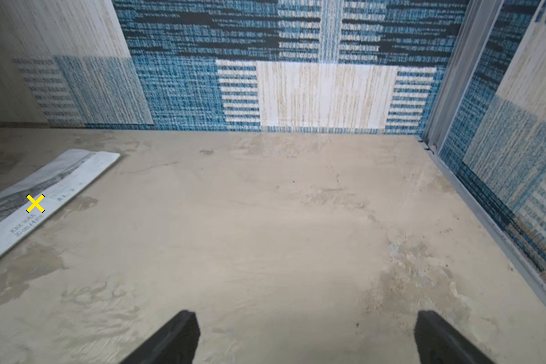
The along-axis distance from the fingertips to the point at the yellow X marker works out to 0.170 m.
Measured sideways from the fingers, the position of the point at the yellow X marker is 0.317 m left.
